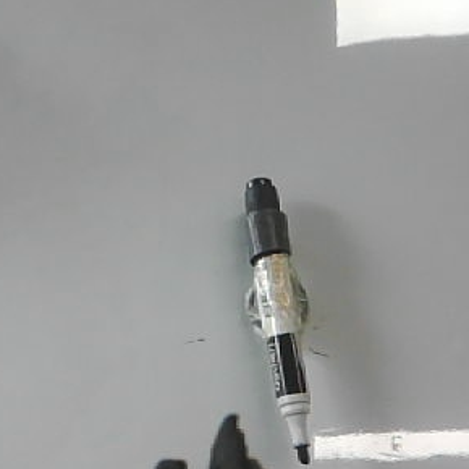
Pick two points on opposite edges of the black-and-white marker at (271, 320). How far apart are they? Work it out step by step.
Actual size: about 2.6 cm
Opposite edges: (251, 321), (308, 320)
Size in pixels = sqrt((308 - 251)^2 + (321 - 320)^2) = 57 px
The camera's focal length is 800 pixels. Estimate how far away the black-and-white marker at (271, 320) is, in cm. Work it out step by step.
Depth = focal length * actual size / size in pixels = 800 * 2.6 / 57 = 36.5 cm
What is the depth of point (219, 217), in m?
0.40
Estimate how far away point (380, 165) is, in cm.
39.9
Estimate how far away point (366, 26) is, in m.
0.41
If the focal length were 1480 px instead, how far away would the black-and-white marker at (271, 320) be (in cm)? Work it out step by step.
Depth = focal length * actual size / size in pixels = 1480 * 2.6 / 57 = 67.5 cm
